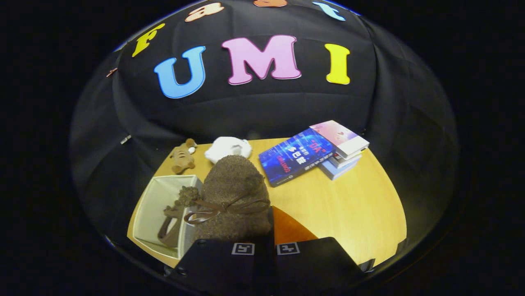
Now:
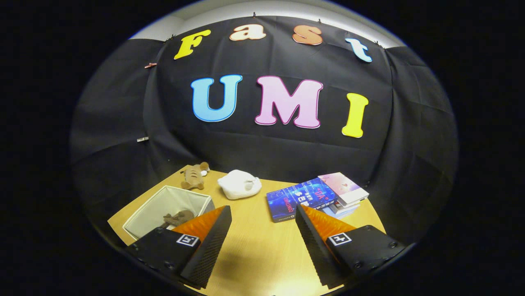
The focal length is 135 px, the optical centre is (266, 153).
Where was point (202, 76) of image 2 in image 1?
[164, 59]
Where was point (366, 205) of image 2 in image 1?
[368, 155]
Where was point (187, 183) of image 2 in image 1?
[177, 166]
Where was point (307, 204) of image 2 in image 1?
[303, 160]
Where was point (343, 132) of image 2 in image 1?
[328, 79]
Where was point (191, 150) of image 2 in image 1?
[174, 131]
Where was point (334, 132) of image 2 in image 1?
[318, 81]
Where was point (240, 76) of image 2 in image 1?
[202, 46]
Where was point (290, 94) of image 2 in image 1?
[261, 50]
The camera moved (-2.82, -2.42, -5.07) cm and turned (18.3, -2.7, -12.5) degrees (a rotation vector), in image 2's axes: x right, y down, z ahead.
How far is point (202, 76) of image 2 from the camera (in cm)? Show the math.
Same point in image 1: (164, 59)
Lens distortion: too large to triangulate
Depth by eye ~ 66.7 cm
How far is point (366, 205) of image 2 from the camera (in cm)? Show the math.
Same point in image 1: (368, 155)
Lens distortion: too large to triangulate
Depth by eye ~ 48.8 cm
